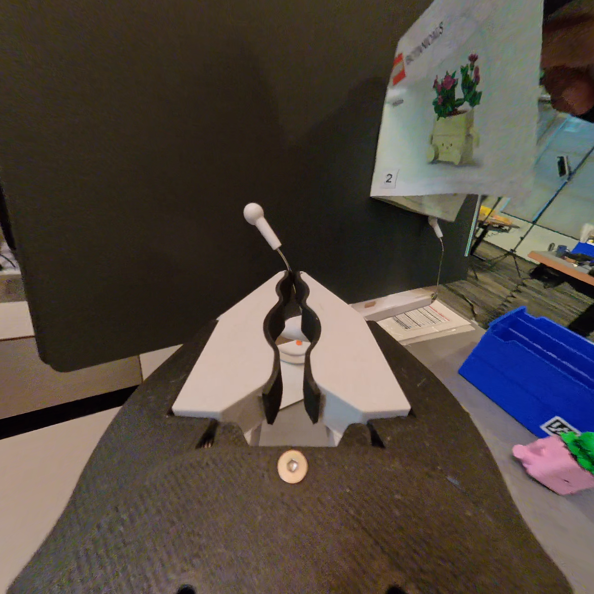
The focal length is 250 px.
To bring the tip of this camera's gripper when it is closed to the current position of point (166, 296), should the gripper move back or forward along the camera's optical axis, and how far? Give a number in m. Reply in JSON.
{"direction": "back", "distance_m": 0.025}

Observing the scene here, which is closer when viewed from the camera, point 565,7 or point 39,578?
point 39,578

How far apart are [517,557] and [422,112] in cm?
21.8

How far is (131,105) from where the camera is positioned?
4.07 inches

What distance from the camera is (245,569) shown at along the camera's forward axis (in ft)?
0.126

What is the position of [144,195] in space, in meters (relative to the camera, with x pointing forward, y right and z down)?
(0.112, -0.069, -0.046)

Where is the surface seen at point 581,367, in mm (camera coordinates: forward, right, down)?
(438, 500, 124)

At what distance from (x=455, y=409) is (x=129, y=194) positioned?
144 millimetres

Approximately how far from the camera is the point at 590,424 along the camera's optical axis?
0.304 metres

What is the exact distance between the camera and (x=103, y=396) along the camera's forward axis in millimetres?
237

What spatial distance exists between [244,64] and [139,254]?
10.8 centimetres

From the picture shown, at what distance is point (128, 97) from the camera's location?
102 millimetres

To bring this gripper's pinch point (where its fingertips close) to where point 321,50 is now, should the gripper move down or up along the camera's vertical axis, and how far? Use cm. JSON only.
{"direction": "up", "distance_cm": 13.1}

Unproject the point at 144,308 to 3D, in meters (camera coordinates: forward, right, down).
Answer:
(0.123, -0.076, 0.006)

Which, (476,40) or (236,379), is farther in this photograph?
(476,40)

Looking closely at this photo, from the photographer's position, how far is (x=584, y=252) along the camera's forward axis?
173.5 cm

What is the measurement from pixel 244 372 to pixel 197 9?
0.153 metres

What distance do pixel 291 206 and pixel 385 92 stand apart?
0.116 meters

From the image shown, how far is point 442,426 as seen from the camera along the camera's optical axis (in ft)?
0.201

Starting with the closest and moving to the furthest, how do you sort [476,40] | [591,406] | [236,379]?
1. [236,379]
2. [476,40]
3. [591,406]

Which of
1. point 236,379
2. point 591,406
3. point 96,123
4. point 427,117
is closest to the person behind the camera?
point 236,379

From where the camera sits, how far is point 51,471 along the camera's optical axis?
0.603 feet

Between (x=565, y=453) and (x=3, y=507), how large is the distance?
1.613ft

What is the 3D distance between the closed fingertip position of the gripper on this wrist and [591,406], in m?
0.410

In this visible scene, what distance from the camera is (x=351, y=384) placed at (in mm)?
71

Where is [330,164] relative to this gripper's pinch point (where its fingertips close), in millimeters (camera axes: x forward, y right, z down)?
(24, 24, -79)

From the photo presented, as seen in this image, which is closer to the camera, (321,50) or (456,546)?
(456,546)
